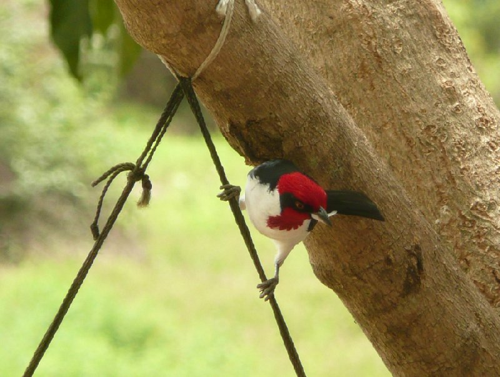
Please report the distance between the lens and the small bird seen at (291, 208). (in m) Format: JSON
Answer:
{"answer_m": 0.856}
